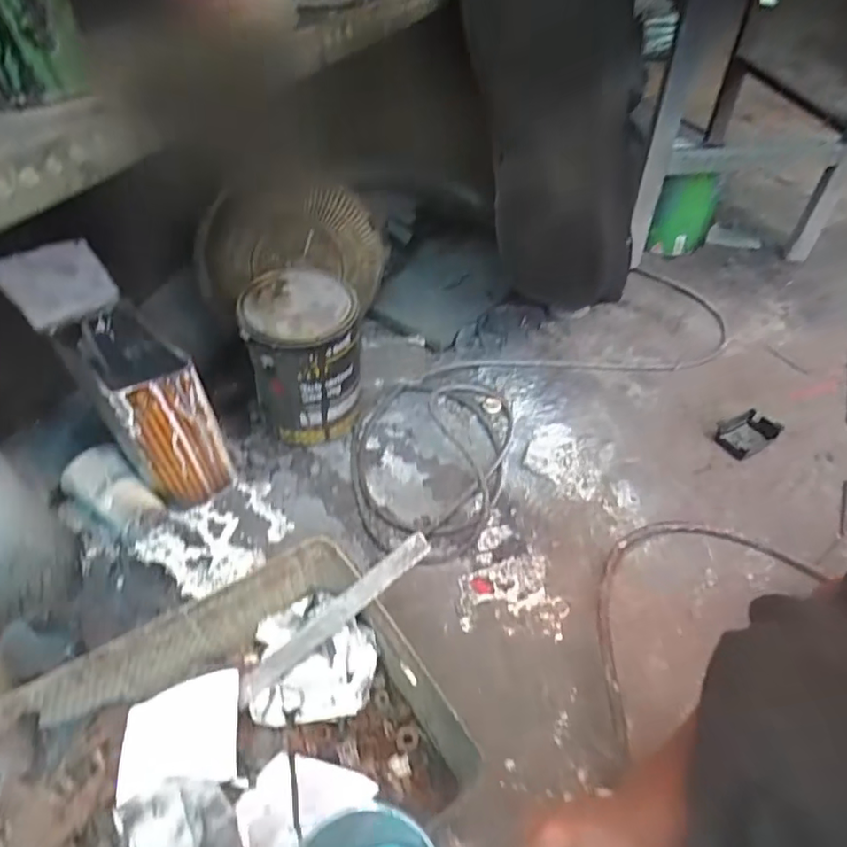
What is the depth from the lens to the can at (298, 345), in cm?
87.3
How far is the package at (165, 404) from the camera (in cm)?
78.2
